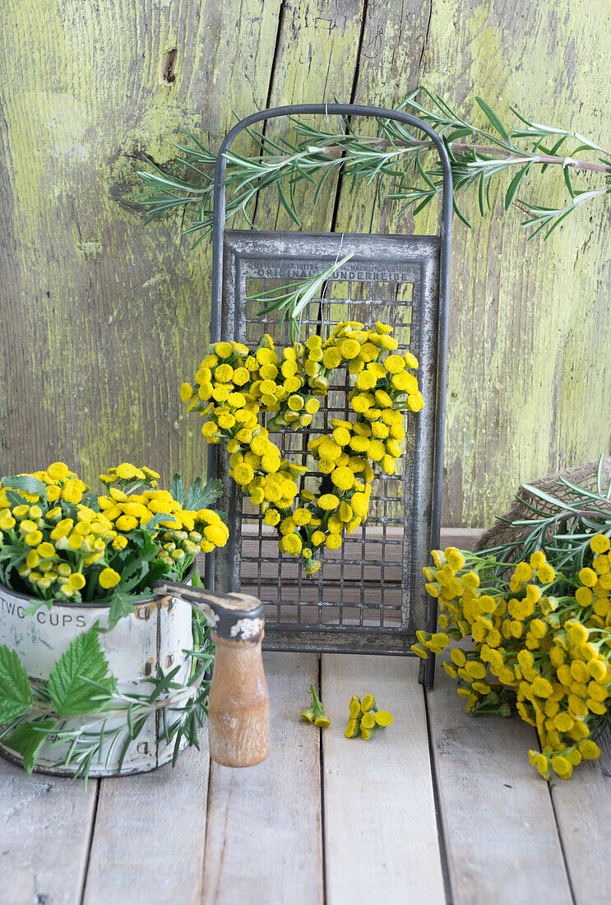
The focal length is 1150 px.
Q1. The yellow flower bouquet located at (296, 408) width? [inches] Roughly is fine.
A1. around 5 inches

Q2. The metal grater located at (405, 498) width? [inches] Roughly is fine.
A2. around 5 inches

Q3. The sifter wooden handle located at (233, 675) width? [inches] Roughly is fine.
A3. around 1 inch

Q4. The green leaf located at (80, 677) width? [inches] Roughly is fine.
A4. around 1 inch

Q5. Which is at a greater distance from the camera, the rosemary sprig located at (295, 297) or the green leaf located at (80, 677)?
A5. the rosemary sprig

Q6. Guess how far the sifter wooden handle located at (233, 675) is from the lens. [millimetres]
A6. around 512 millimetres

